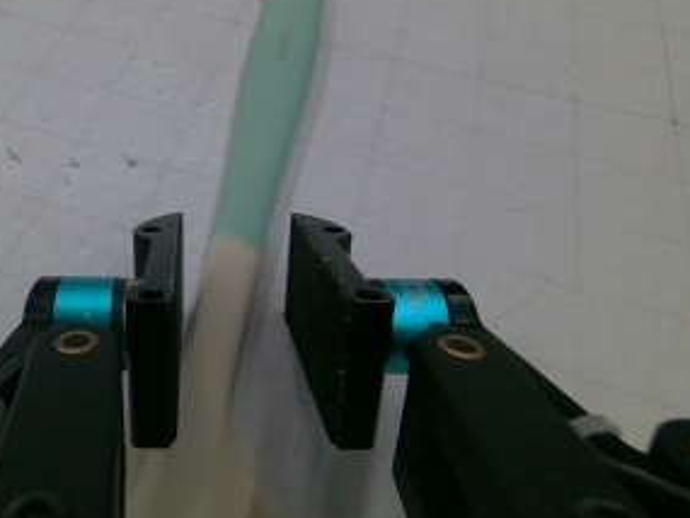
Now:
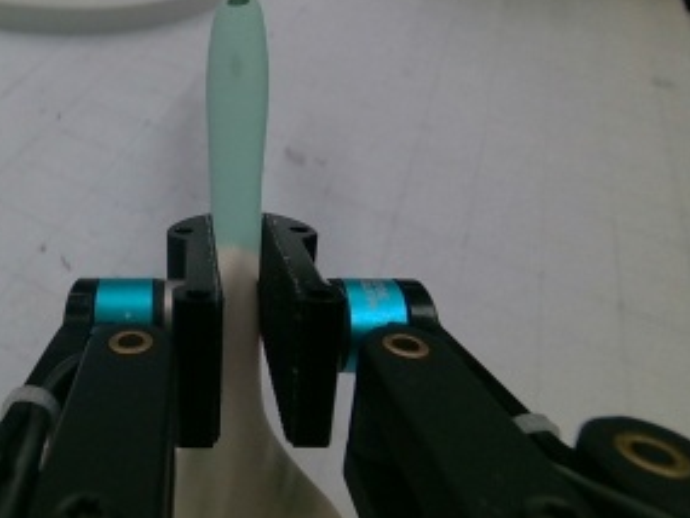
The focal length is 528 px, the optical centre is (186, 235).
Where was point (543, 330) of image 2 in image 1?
[581, 160]
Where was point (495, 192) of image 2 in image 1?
[514, 14]
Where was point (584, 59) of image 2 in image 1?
out of view
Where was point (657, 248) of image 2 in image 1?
out of view
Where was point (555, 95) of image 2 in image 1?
out of view
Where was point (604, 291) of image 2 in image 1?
[653, 108]
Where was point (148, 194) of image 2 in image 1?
[103, 68]
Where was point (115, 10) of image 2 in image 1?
out of view
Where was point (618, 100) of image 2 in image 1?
out of view
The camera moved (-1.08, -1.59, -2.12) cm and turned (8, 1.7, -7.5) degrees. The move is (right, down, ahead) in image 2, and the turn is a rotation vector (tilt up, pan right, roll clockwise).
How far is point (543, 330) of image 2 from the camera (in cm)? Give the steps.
Same point in image 1: (581, 160)
Lens distortion: small
Corrected for the turn = (581, 160) rotated by (-8, -1.7, 7.5) degrees = (557, 285)
Disparity in y = 285 - 330 = -45 px
Pixels from centre = 285 - 235 = 50 px
Depth = (focal length * move down - pixels from centre * move ahead) / disparity = (528 * (-1.59) - 50 * (-2.12)) / (-45) = (-839.52 - (-106)) / (-45) = -733.52 / (-45) = 16.3 cm
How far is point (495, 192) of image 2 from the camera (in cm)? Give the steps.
Same point in image 1: (514, 14)
Lens distortion: small
Corrected for the turn = (514, 14) rotated by (-8, -1.7, 7.5) degrees = (500, 139)
Disparity in y = 139 - 192 = -53 px
Pixels from centre = 139 - 235 = -96 px
Depth = (focal length * move down - pixels from centre * move ahead) / disparity = (528 * (-1.59) - (-96) * (-2.12)) / (-53) = (-839.52 - 203.52) / (-53) = -1043.04 / (-53) = 19.7 cm
